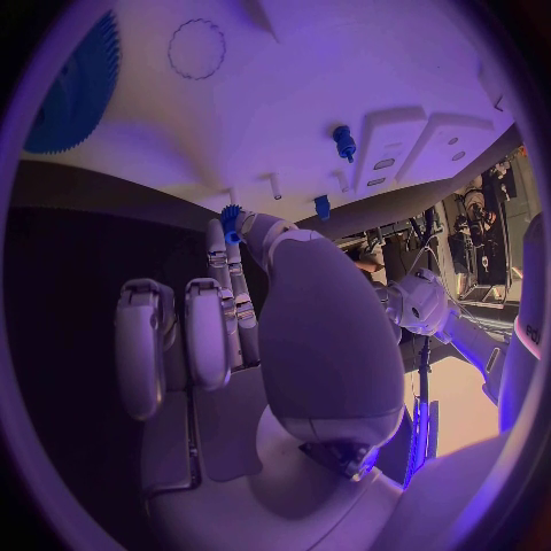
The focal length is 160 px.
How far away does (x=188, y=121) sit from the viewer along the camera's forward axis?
62mm

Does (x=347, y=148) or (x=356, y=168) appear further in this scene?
(x=356, y=168)

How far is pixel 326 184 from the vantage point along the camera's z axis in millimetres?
171

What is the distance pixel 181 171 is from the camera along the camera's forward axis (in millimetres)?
95

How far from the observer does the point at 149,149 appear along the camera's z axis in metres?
0.065

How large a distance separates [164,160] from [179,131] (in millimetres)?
23

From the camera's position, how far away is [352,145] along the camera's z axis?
90 mm

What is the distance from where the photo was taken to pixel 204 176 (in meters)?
0.109

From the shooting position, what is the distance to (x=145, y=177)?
0.081m

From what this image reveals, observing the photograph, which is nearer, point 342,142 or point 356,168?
point 342,142

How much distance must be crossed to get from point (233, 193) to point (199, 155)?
5.0 cm

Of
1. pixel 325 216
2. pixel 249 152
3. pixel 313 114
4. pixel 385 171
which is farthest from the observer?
pixel 325 216

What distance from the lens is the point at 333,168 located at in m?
0.142

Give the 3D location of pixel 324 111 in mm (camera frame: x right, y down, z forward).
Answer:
(34, -86, 77)

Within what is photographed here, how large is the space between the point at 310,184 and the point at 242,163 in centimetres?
9.0

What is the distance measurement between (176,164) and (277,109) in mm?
74

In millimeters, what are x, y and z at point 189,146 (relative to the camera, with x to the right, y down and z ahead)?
(-53, -67, 78)

